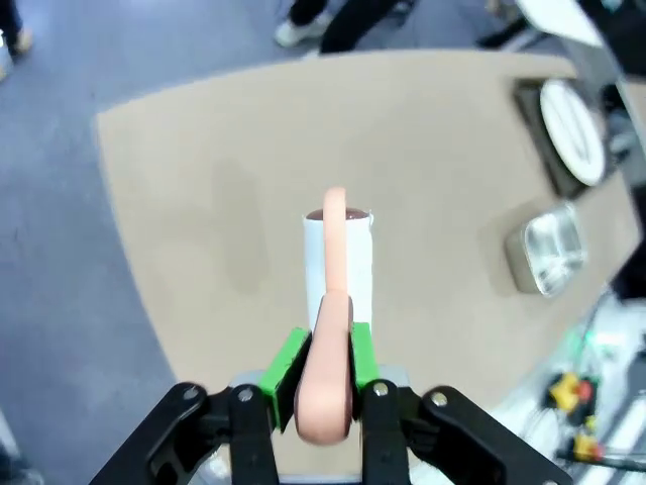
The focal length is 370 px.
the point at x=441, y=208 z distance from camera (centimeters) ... 52.8
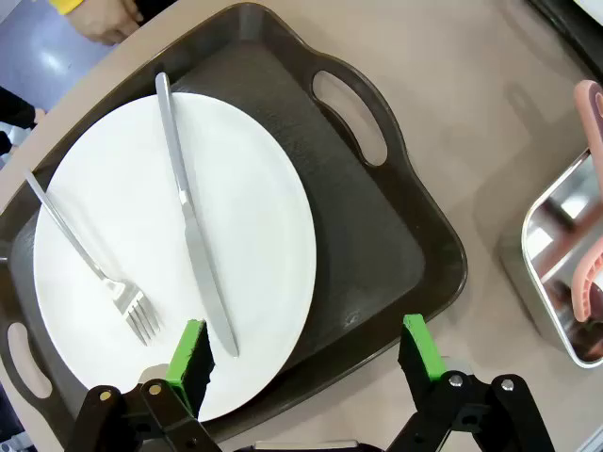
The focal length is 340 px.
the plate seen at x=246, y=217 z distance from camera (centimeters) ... 23.2
